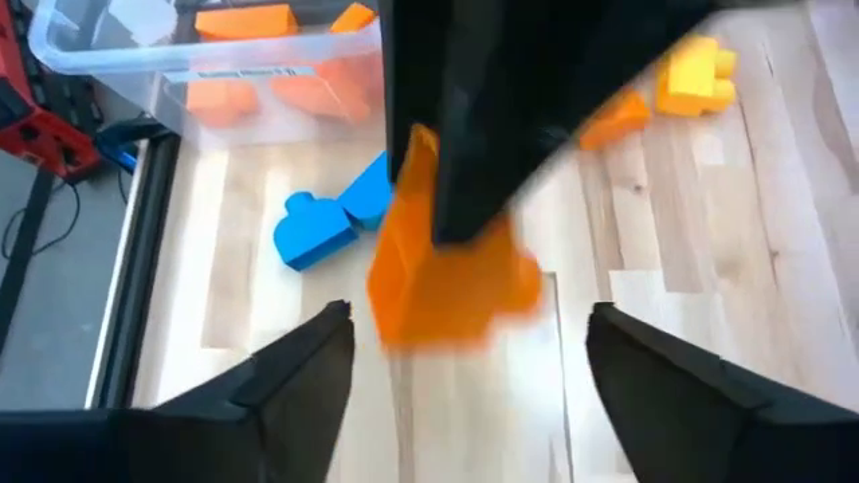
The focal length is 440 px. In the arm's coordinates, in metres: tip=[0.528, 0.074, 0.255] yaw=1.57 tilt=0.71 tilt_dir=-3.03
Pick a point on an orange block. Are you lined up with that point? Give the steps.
Orange block: at (439, 289)
Spot straight below the gripper: (473, 322)
Error right in the picture ≈ -0.008 m
Error up in the picture ≈ 0.006 m
Picture right, in the arm's axes = (cos(yaw), sin(yaw)) = (cos(1.57), sin(1.57)) = (0.001, 1.000)
Picture up, in the arm's axes = (-sin(yaw), cos(yaw)) = (-1.000, 0.001)
Move = error right × picture right + error up × picture up = -0.008 × (0.001, 1.000) + 0.006 × (-1.000, 0.001) = (-0.006, -0.008) m
Goal = tip + move = (0.528, 0.074) + (-0.006, -0.008) = (0.522, 0.066) m
Length of the move = √((-0.006)² + (-0.008)²) = 0.010 m
Lined up (within 0.02 m)? 0.010 < 0.02, so yes
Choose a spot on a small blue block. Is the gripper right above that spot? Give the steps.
Small blue block: at (314, 232)
Spot straight below the gripper: (473, 322)
Error right in the picture ≈ -0.131 m
Error up in the picture ≈ 0.117 m
Picture right, in the arm's axes = (cos(yaw), sin(yaw)) = (cos(1.57), sin(1.57)) = (0.001, 1.000)
Picture up, in the arm's axes = (-sin(yaw), cos(yaw)) = (-1.000, 0.001)
Move = error right × picture right + error up × picture up = -0.131 × (0.001, 1.000) + 0.117 × (-1.000, 0.001) = (-0.117, -0.131) m
Goal = tip + move = (0.528, 0.074) + (-0.117, -0.131) = (0.411, -0.057) m
Length of the move = √((-0.117)² + (-0.131)²) = 0.176 m
Lined up (within 0.02 m)? 0.176 ≥ 0.02, so no
